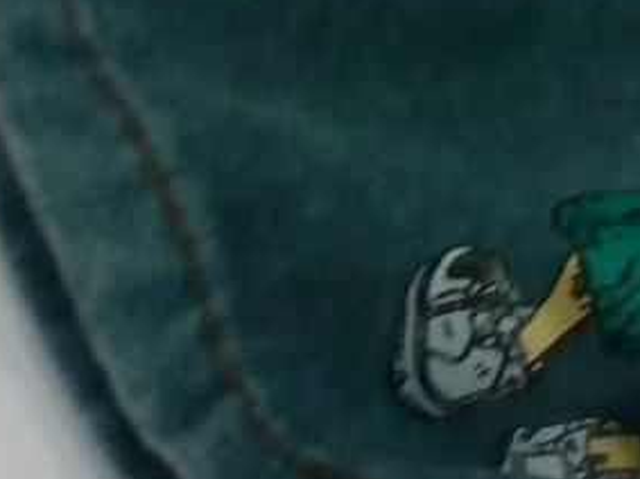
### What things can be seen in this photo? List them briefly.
dark blue denim-like fabric, brown stitching, part of a cartoon figure with sneakers, pale background

### depth of the surface at (331,161)
In cm, please. A rough figure will do. Just the number.
20

### How far would I have to move to get from the surface at (227,184) to the spot seen at (200,326) in a straight line (cm)? A rough figure will do. Just the number.
2

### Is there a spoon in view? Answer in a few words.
No, there isn't one.

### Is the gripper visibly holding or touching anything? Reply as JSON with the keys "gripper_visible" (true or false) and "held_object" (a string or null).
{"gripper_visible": false, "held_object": null}

### How far from the camera would you say the spot seen at (200,326) is (cm)? A rough figure will do. Just the number.
19

